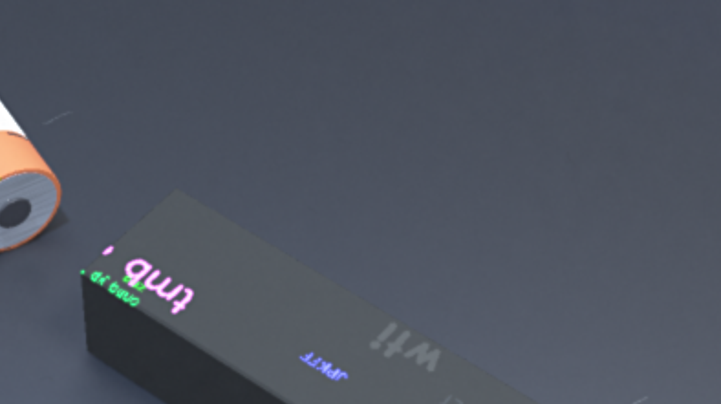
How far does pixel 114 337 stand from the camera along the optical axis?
538mm

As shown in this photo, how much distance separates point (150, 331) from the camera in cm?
52.3

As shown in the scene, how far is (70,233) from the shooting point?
0.58m

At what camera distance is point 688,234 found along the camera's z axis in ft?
1.97

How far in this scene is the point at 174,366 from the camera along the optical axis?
52.6cm

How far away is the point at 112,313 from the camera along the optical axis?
53.0 centimetres

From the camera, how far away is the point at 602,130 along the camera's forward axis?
0.63 m

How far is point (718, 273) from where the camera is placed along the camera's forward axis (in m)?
0.59
